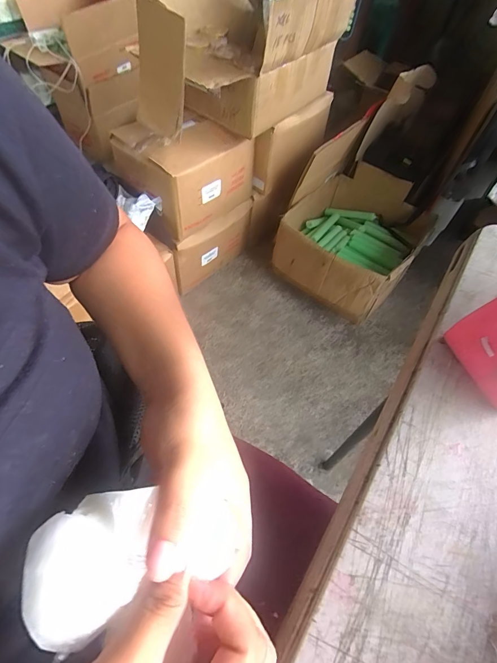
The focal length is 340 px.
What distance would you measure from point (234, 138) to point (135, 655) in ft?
3.578

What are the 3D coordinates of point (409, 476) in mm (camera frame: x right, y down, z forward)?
(113, 102, 241)

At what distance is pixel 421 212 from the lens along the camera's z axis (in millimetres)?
1255

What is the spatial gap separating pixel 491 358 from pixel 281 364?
862 millimetres

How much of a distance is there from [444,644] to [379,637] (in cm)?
3.5

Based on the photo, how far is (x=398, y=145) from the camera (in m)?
1.230

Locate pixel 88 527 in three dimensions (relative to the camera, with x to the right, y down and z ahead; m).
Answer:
(-0.080, 0.098, 0.172)

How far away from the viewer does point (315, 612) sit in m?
0.198

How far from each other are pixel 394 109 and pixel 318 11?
0.482m

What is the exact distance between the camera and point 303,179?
110.0 centimetres

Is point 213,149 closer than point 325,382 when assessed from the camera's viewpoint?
Yes

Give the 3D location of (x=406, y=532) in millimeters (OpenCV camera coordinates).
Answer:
(102, 129, 220)

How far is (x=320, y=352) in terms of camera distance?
116.1 centimetres

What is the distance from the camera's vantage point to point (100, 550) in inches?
6.55

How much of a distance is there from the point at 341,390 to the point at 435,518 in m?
0.872

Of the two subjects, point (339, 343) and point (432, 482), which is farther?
point (339, 343)

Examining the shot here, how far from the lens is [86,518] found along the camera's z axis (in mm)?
175

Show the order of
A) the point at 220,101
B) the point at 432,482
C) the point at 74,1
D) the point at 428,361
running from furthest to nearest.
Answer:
the point at 74,1 → the point at 220,101 → the point at 428,361 → the point at 432,482

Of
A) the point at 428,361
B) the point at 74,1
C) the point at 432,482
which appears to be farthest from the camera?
the point at 74,1

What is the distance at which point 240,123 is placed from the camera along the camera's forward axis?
0.939 metres

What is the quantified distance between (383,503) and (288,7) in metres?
0.971

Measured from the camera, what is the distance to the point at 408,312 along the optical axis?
1.455 m
